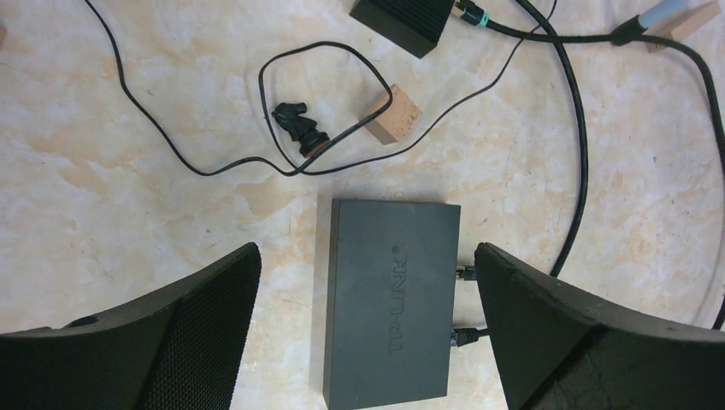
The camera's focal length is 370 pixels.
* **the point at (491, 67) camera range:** 322 millimetres
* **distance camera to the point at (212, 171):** 258 millimetres
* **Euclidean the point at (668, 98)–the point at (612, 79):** 83 millimetres
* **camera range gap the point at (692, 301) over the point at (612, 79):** 62 millimetres
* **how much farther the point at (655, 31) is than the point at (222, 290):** 270 millimetres
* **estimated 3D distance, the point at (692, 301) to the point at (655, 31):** 310 millimetres
